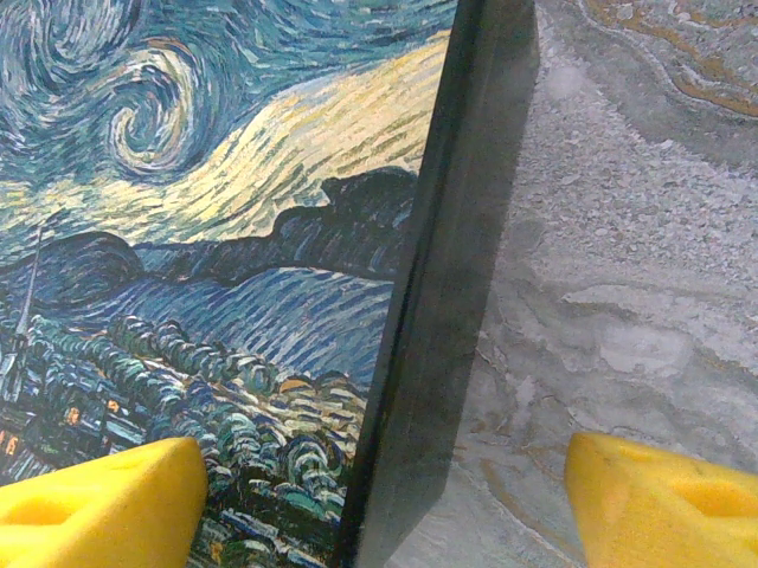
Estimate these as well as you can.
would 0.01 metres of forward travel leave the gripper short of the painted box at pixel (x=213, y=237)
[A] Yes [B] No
[A]

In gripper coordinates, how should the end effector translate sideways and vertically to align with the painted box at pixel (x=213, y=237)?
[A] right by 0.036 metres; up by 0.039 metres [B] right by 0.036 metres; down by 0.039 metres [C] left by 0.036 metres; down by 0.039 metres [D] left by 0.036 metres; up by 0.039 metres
[D]

